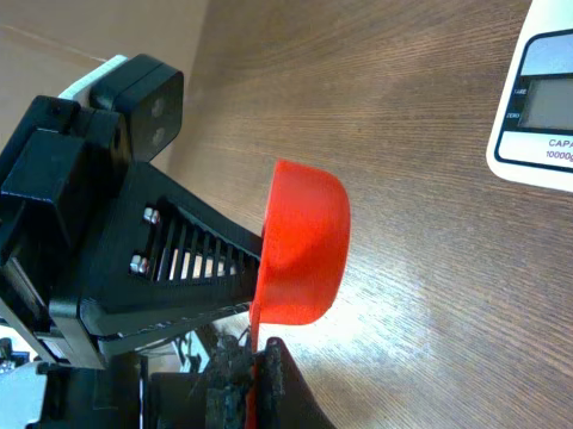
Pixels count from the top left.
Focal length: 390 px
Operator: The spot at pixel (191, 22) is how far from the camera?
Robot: 80.3 cm
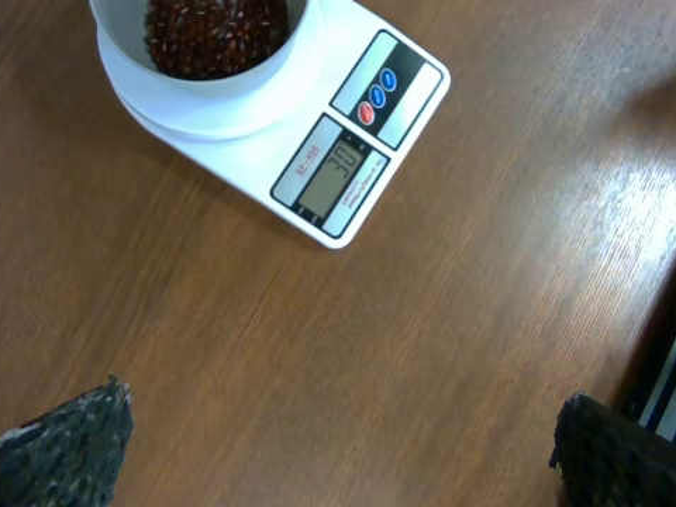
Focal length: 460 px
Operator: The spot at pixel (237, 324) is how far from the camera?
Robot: 31.4 cm
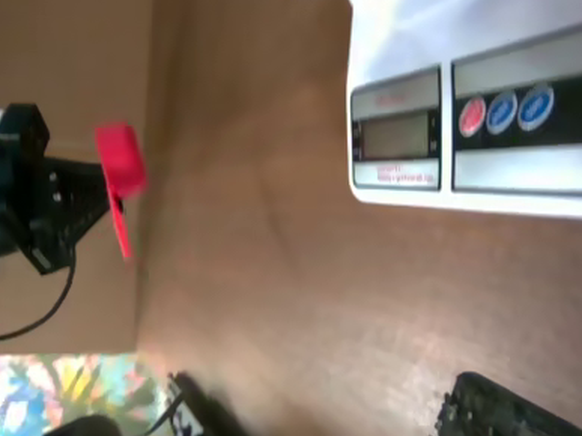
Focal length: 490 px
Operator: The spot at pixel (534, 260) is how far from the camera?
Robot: 21.0 cm
